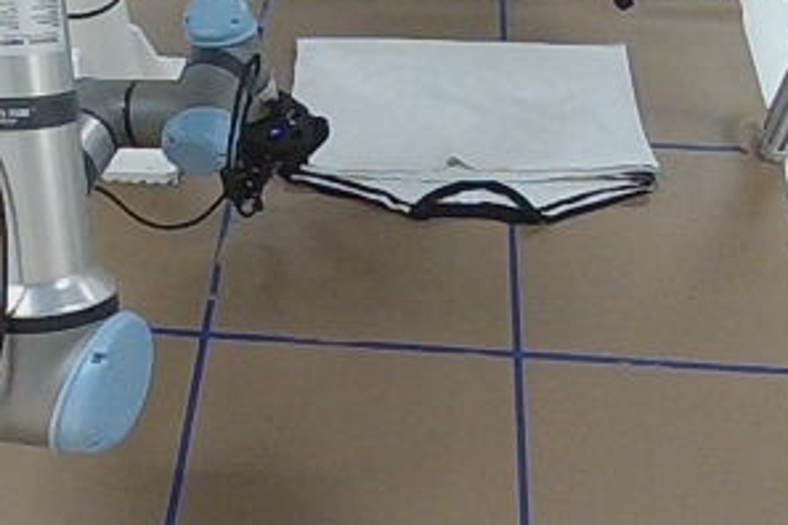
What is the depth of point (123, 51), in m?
1.349
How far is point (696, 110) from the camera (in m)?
1.507
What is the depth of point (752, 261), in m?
1.331
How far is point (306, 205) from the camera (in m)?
1.390
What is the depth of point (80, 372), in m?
0.743
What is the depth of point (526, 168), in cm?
141.3
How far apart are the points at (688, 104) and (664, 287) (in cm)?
38.2
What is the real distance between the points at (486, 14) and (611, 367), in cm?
72.9
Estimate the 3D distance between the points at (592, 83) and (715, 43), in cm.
25.9
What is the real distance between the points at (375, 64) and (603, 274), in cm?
52.2
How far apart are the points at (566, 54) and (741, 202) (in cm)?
38.0
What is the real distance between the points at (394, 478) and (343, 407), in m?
0.115
